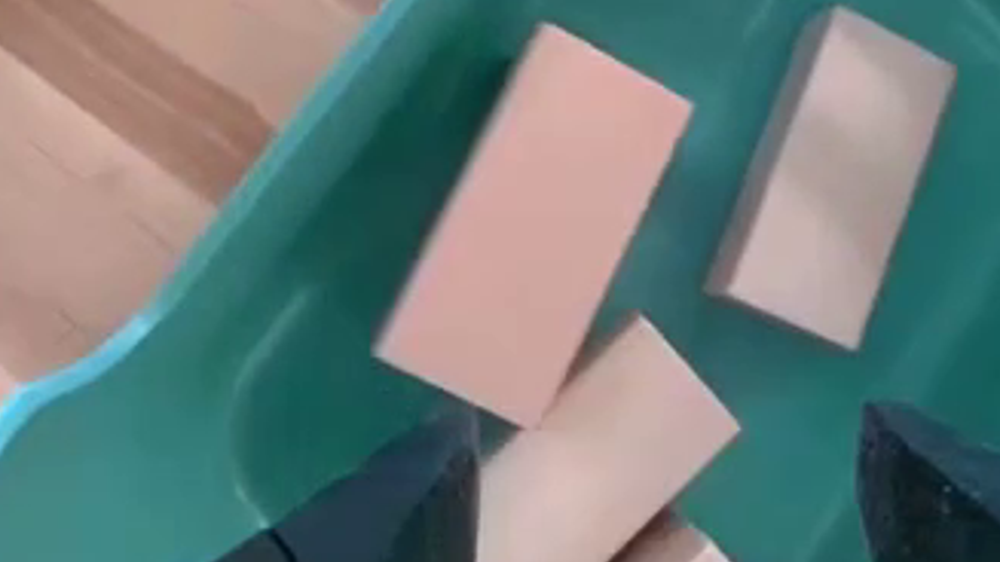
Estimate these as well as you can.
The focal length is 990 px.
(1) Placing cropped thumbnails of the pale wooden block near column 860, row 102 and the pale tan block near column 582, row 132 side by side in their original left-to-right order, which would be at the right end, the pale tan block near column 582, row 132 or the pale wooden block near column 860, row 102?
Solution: The pale wooden block.
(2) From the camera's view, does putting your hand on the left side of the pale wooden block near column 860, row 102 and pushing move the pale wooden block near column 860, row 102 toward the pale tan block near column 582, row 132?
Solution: No.
